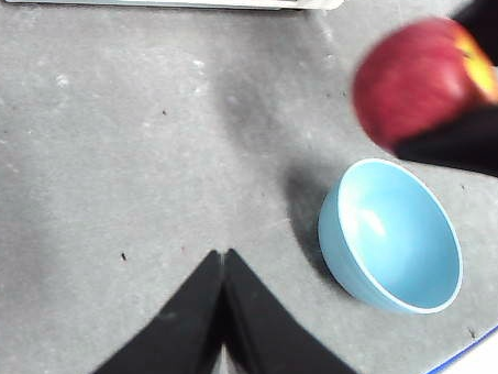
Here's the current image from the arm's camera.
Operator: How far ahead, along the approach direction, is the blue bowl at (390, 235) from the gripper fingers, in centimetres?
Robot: 27.1
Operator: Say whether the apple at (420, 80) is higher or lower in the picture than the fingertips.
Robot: higher
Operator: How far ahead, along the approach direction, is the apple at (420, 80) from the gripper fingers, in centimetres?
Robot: 14.5
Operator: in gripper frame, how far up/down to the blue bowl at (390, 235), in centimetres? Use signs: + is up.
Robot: -15.5
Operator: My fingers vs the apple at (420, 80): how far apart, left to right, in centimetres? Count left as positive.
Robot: -9.9
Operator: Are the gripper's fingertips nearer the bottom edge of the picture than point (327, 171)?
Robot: yes
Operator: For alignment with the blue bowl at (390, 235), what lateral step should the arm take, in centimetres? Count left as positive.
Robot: -14.3
